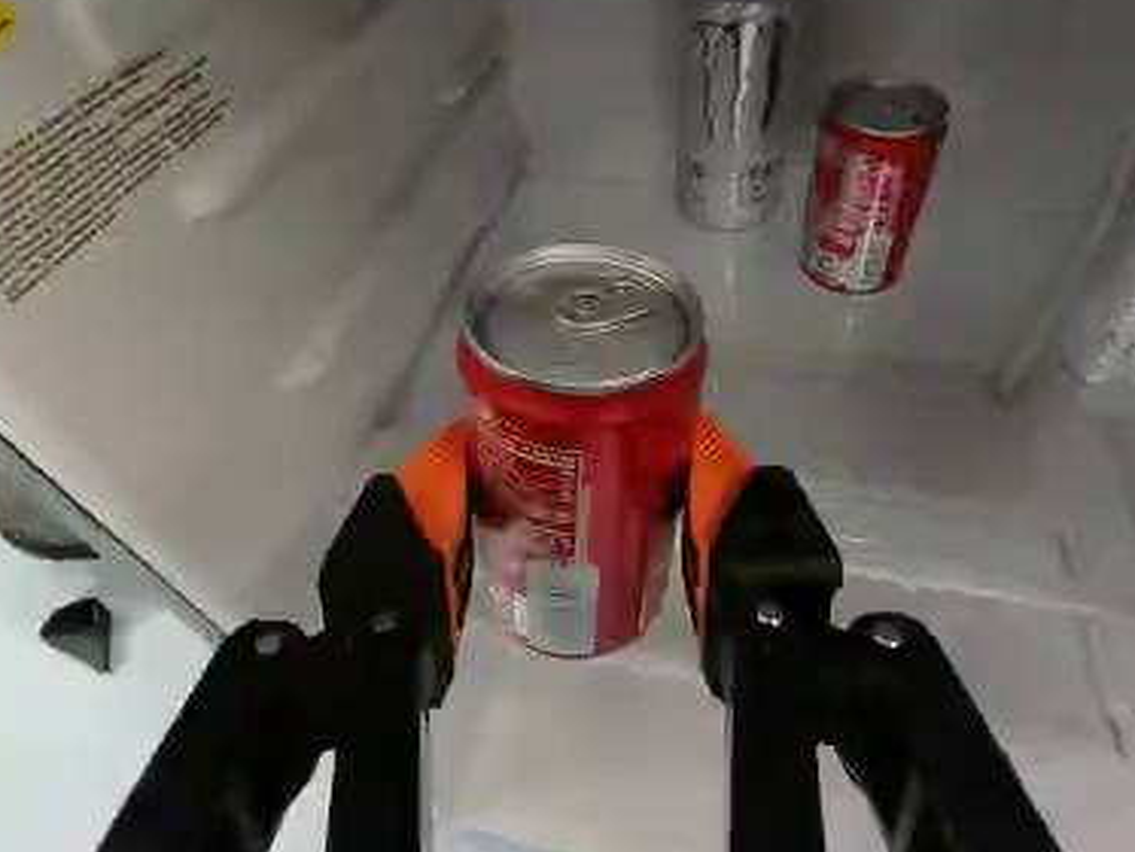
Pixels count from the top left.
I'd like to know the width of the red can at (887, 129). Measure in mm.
Roughly 53 mm
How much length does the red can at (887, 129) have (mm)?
Roughly 105 mm
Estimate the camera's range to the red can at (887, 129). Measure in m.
Roughly 0.334 m
